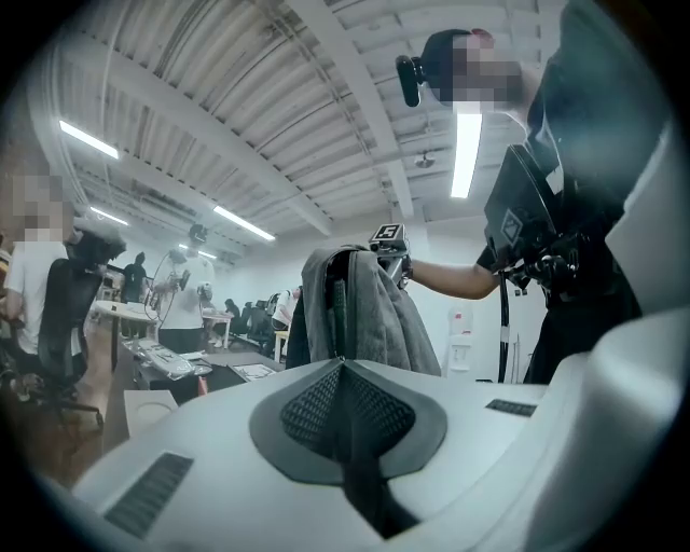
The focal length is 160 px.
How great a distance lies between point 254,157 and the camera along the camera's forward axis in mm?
1733

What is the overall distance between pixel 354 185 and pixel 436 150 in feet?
4.479

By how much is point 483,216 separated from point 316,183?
276.4cm

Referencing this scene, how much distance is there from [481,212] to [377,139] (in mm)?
2130

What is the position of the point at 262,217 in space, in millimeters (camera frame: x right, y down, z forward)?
(-1750, -1201, 3341)

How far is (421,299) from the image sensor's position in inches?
86.41

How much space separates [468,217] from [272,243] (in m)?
4.494

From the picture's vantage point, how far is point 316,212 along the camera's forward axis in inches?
114.50

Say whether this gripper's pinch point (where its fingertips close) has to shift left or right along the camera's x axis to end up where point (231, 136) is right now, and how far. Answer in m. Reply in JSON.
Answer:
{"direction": "left", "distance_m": 1.326}

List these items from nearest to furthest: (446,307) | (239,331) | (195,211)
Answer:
(446,307) < (195,211) < (239,331)

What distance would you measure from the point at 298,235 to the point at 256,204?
4.081ft

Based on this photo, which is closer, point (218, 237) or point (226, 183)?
point (226, 183)

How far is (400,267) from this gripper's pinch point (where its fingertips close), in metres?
0.285

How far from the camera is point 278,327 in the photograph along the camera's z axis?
2189 mm

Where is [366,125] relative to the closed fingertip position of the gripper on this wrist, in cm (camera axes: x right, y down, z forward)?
(27.0, -167.4, 133.8)

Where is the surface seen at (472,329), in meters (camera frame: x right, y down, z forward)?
(1.668, 0.742, 1.672)

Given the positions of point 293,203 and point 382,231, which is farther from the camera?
point 293,203

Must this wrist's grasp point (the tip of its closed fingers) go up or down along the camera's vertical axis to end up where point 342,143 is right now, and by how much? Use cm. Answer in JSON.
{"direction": "up", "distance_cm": 160.8}

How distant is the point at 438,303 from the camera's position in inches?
83.14

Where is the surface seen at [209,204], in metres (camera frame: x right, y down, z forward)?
(-2.605, -1.326, 2.589)

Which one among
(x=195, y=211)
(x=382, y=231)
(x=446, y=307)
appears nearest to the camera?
(x=382, y=231)

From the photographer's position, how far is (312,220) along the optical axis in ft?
9.373

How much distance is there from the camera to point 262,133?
4.931ft

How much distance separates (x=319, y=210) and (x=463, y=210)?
8.364ft

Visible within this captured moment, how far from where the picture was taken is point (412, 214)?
2.408 m

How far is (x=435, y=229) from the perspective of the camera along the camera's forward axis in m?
2.440

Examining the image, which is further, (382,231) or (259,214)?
(259,214)
